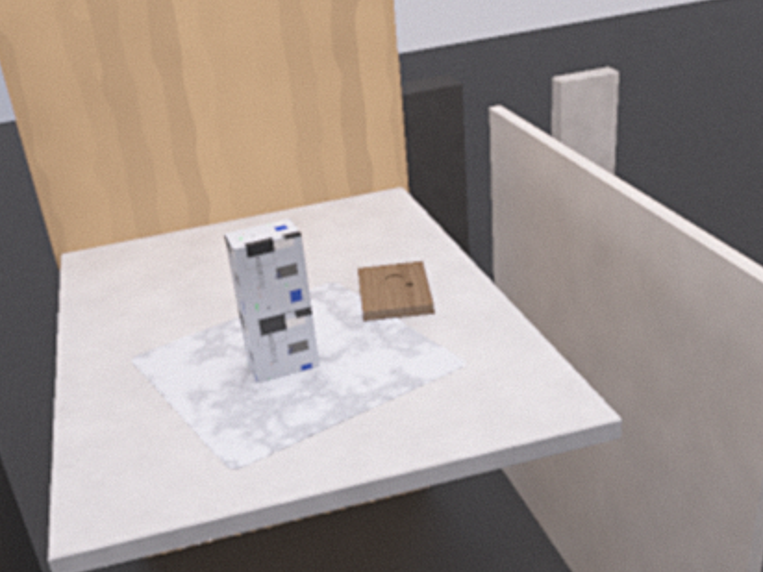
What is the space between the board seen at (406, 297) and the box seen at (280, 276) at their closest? 4 inches
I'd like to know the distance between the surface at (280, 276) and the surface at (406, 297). 10 inches
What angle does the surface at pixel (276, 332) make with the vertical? 0°
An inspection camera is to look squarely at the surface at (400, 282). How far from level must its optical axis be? 88°
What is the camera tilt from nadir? 63°
